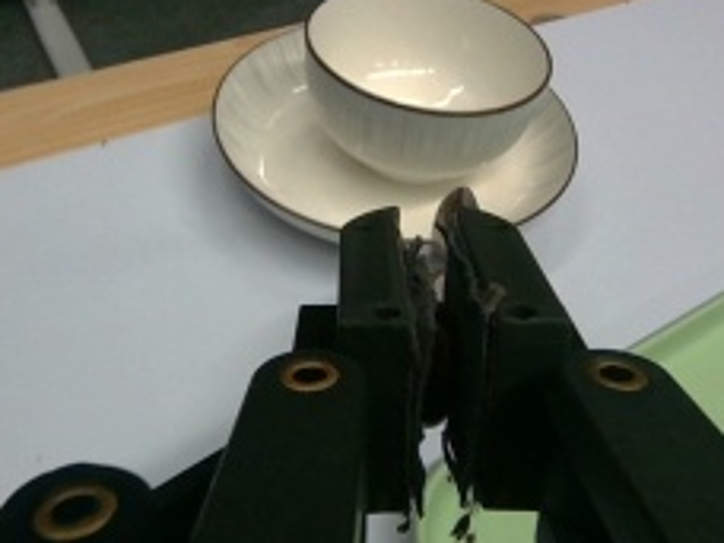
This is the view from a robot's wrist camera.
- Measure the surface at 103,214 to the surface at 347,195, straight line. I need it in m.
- 0.116 metres
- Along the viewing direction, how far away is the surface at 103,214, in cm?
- 32.3 centimetres
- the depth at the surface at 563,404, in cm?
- 7.4 centimetres
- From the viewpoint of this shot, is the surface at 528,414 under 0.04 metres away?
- No
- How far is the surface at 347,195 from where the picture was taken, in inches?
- 13.3 inches
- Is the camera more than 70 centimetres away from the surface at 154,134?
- No
